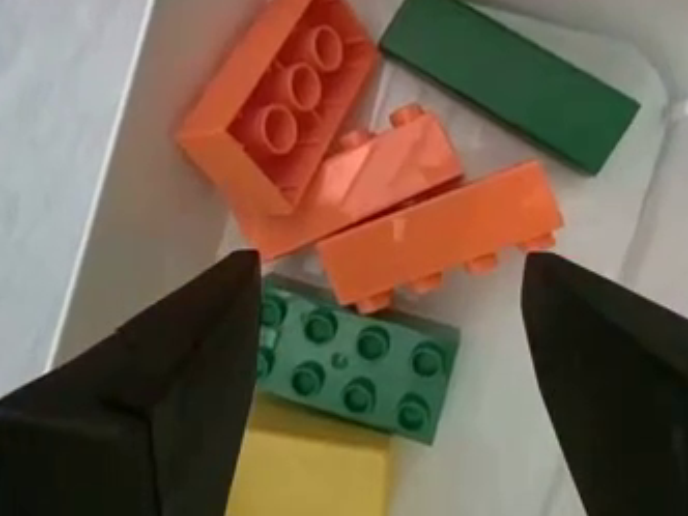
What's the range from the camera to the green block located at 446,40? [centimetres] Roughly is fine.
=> approximately 20 cm
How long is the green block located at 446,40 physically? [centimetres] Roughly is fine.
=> approximately 7 cm
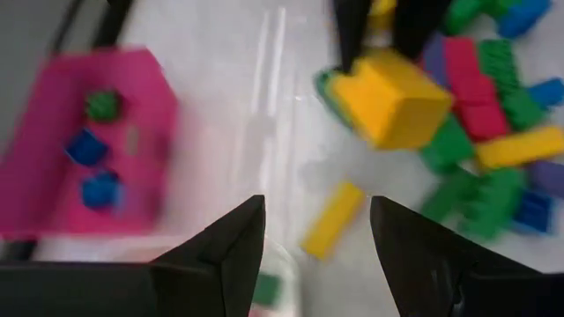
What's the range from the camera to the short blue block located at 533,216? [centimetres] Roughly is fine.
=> approximately 23 cm
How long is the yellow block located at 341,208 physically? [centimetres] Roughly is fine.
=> approximately 7 cm
